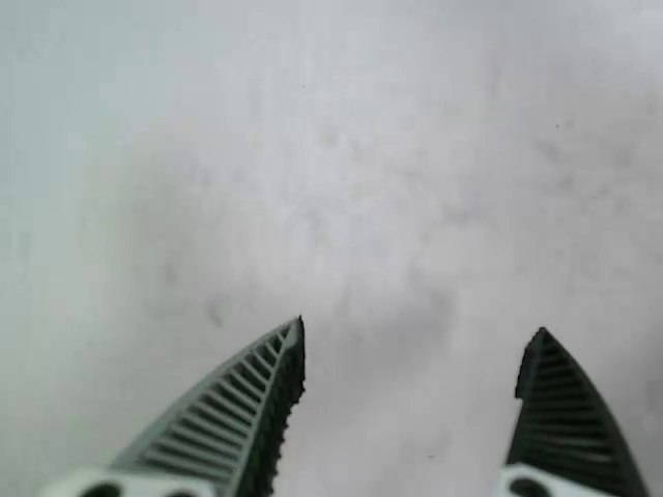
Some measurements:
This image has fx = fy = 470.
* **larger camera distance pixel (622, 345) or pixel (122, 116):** Pixel (122, 116)
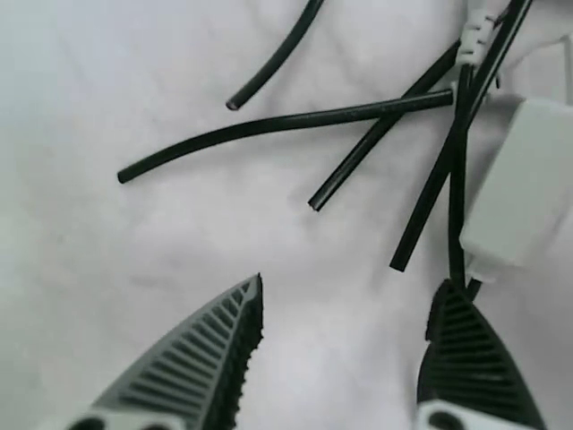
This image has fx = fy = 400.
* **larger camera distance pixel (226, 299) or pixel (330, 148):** Pixel (330, 148)
